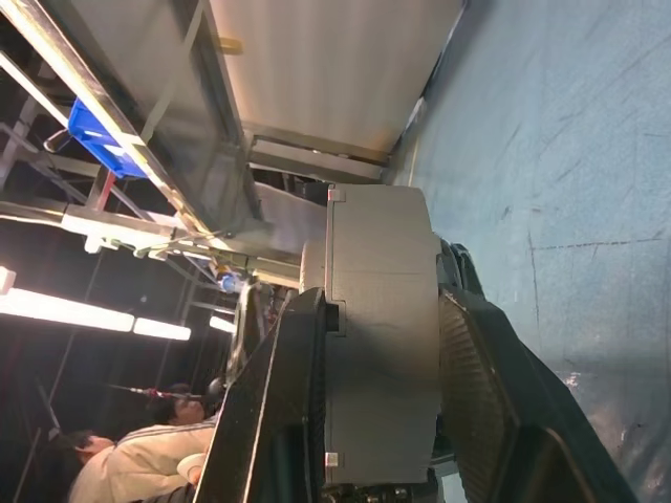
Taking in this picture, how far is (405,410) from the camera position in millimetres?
91

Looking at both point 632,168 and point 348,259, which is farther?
point 632,168

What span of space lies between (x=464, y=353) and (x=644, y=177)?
0.151 meters

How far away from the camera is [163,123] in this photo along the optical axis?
0.582 m

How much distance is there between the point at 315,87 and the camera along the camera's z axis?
0.908 metres

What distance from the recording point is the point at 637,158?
0.177m

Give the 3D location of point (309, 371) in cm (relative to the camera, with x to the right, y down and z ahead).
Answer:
(-0.3, 2.0, 6.8)

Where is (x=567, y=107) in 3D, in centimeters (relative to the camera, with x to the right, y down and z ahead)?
(14.0, -8.6, 24.4)

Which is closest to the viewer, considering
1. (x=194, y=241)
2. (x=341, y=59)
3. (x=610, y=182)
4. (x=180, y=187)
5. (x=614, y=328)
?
(x=614, y=328)

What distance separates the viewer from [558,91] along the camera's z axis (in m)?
0.260

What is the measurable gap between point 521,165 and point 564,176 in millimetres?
61

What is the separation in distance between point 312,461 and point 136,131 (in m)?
0.535

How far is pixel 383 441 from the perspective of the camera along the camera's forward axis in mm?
94

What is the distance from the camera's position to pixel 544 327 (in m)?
0.218

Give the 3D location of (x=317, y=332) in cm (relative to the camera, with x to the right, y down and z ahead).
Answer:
(-0.2, 1.5, 7.6)

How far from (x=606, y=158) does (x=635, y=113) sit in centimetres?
2.2

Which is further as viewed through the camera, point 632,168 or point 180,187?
point 180,187

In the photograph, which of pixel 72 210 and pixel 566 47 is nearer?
pixel 566 47

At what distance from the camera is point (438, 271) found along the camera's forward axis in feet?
0.323

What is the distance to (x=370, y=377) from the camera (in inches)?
3.50

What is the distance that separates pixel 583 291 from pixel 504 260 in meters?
0.090

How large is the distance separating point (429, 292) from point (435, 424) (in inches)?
1.19

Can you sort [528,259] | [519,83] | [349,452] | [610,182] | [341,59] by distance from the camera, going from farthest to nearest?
[341,59]
[519,83]
[528,259]
[610,182]
[349,452]
